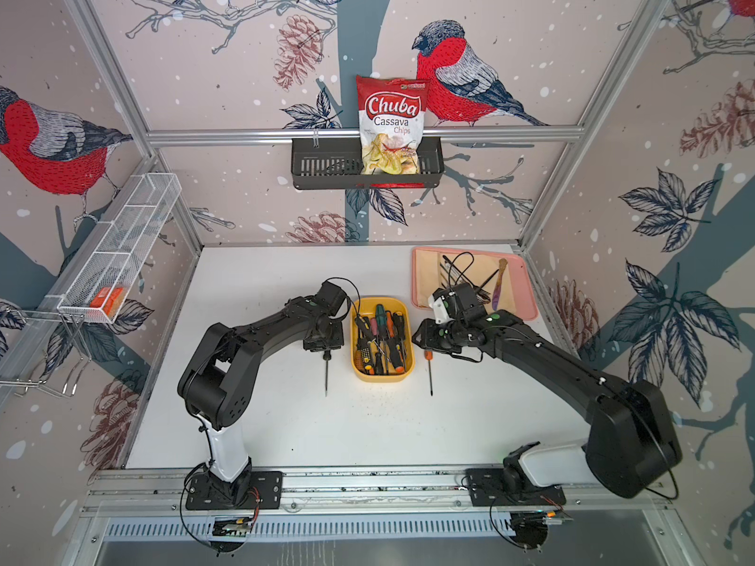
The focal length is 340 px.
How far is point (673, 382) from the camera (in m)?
0.721
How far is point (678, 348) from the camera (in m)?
0.710
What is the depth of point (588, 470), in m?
0.472
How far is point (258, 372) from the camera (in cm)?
51.8
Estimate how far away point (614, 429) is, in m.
0.413
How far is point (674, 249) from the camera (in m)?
0.711
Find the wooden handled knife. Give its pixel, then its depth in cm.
(503, 262), 116.4 cm
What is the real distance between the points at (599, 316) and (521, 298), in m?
0.199
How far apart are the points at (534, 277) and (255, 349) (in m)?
1.053
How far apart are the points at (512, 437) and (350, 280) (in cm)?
53.8
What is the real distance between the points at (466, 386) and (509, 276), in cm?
42.4
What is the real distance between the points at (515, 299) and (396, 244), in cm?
43.7
